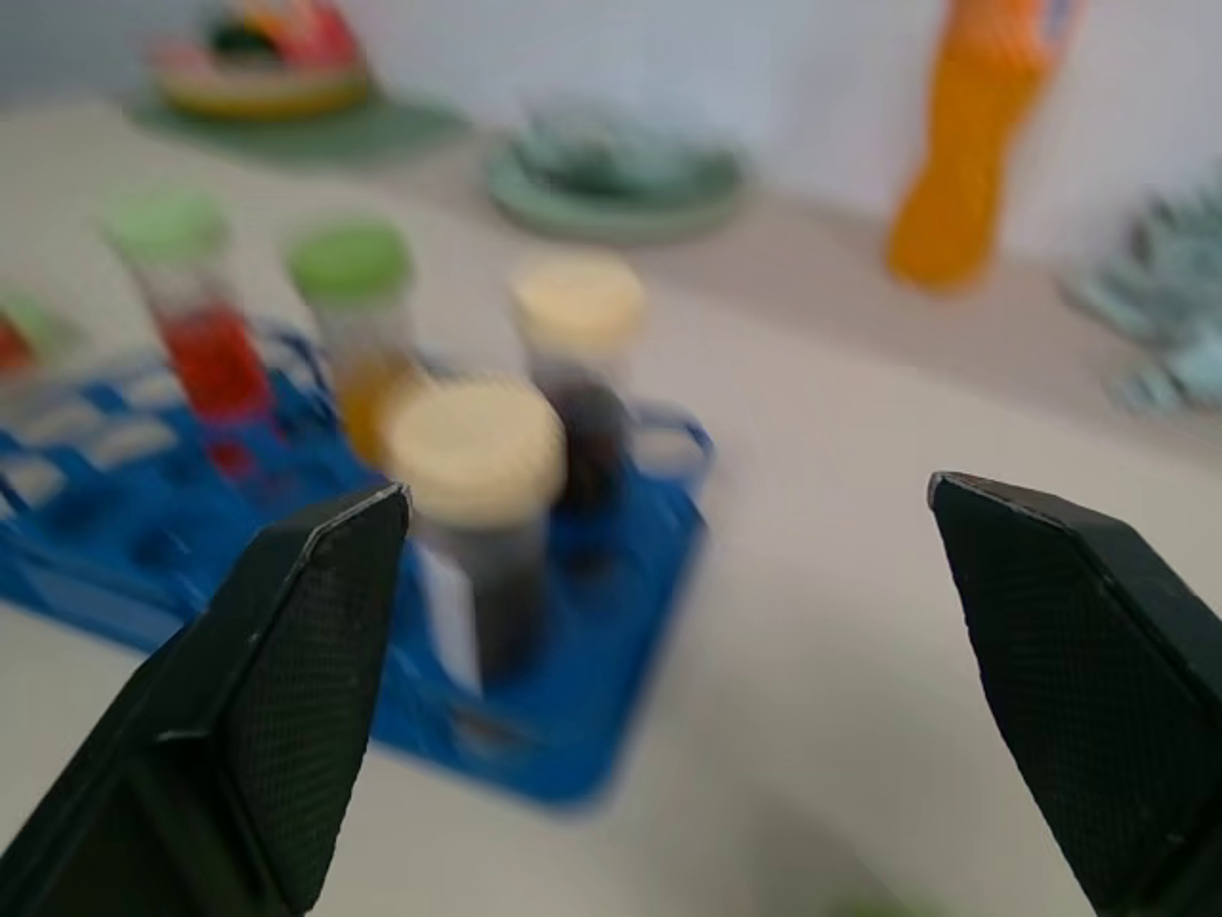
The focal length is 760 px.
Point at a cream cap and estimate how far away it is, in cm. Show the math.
Location: (478, 447)
Opposite edges: (384, 457), (561, 450)
Size in pixels = √((561 - 384)² + (457 - 450)²) = 177 px
Real size ≈ 3.5 cm
Distance from the camera = focal length × real size / size in pixels = 760 × 3.5 / 177 = 15.0 cm
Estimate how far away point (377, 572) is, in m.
0.09
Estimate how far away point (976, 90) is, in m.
0.40
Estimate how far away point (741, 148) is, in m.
0.58
